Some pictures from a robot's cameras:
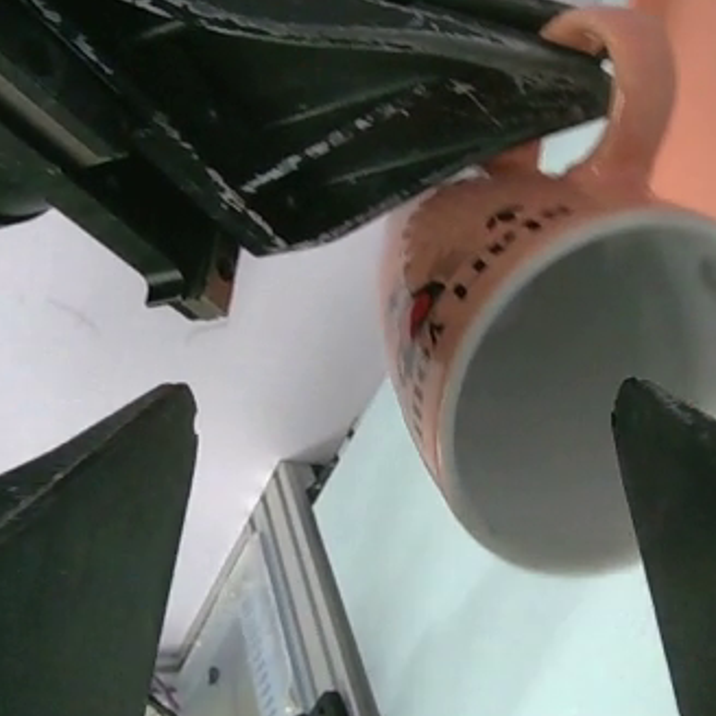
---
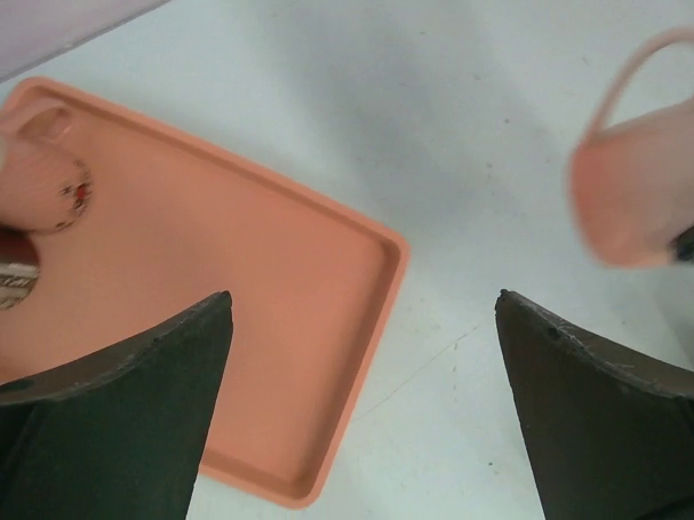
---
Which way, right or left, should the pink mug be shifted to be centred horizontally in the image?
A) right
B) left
A)
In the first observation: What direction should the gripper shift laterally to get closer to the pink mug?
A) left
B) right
B)
